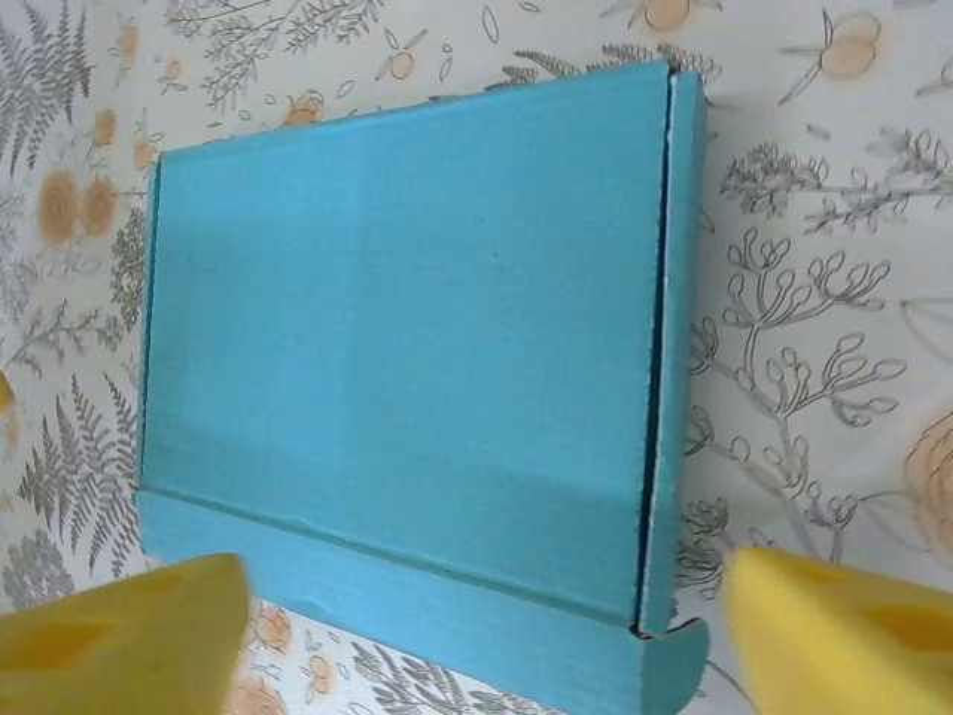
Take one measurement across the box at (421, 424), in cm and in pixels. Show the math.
Actual size ≈ 15.4 cm
Opposite edges: (420, 106), (423, 657)
Size in pixels = sqrt((423 - 420)^2 + (657 - 106)^2) = 551 px
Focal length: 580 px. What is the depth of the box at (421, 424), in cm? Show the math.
Depth = focal length * actual size / size in pixels = 580 * 15.4 / 551 = 16.2 cm
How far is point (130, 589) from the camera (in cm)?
7.8
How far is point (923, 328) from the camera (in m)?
0.129
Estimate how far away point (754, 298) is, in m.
0.146
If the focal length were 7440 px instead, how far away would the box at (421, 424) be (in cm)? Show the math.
Depth = focal length * actual size / size in pixels = 7440 * 15.4 / 551 = 207.9 cm
